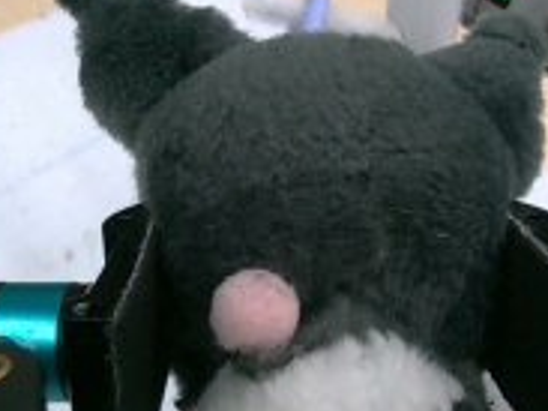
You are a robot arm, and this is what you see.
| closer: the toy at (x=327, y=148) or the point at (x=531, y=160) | toy at (x=327, y=148) |
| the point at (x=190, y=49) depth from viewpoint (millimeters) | 92 |
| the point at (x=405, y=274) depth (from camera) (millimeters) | 76 |
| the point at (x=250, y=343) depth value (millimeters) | 70 |
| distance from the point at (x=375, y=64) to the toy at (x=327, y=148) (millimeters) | 16 |
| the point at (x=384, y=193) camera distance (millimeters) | 74 |
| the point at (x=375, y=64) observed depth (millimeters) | 83 |
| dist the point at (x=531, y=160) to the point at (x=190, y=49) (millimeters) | 54 |
